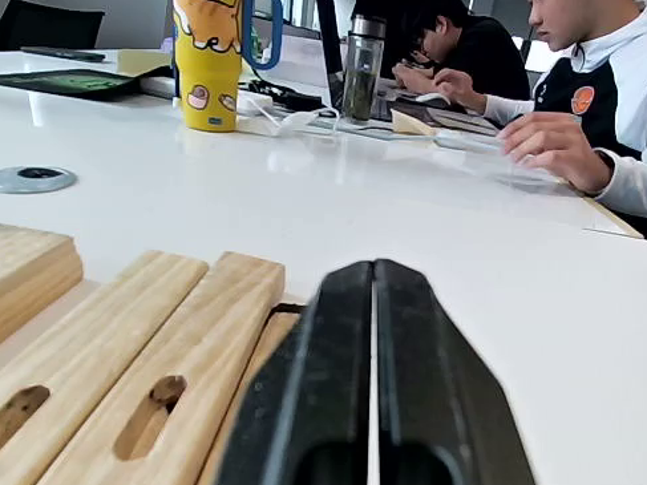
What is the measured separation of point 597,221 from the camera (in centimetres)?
43.6

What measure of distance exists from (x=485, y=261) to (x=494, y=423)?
266 millimetres

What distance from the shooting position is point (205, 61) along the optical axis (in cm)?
53.4

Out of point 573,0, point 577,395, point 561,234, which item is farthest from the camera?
point 573,0

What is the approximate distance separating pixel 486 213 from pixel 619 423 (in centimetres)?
27.2

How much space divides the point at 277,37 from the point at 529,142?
0.359m

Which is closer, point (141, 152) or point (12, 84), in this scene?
point (141, 152)

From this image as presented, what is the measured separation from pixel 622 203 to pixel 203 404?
0.607 meters

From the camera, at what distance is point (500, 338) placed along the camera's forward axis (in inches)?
8.35

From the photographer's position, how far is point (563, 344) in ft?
0.699

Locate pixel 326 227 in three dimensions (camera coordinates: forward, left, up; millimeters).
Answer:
(322, -3, 12)

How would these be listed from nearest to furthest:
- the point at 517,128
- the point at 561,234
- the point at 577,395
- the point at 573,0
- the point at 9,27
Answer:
the point at 577,395 < the point at 561,234 < the point at 517,128 < the point at 573,0 < the point at 9,27

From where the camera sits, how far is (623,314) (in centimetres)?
25.2

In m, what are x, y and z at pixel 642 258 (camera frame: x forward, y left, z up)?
(0.348, -0.295, -0.015)

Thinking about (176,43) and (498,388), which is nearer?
(498,388)

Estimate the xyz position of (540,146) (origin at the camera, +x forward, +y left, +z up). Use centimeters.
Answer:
(49.5, -27.5, 12.2)

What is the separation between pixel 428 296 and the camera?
0.076 m

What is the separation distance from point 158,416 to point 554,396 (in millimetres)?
165

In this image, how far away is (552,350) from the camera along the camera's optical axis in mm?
208

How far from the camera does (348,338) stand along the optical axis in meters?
0.068

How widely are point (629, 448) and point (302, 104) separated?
0.804 meters

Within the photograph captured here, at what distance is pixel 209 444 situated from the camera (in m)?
0.125

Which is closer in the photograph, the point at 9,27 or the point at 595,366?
the point at 595,366
